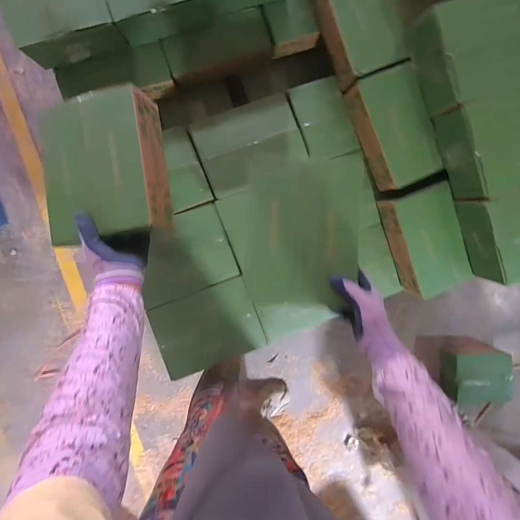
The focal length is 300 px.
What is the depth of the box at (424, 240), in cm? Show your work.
Endpoints: (412, 192), (441, 293)
Real size ≈ 26.0 cm
Size in pixels = sqrt((441 - 412)^2 + (293 - 192)^2) = 105 px
Distance from the camera = focal length * real size / size in pixels = 300 * 26.0 / 105 = 74.3 cm
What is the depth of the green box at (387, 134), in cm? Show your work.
Endpoints: (375, 73), (413, 183)
Real size ≈ 27.8 cm
Size in pixels = sqrt((413 - 375)^2 + (183 - 73)^2) = 116 px
Distance from the camera = focal length * real size / size in pixels = 300 * 27.8 / 116 = 71.9 cm
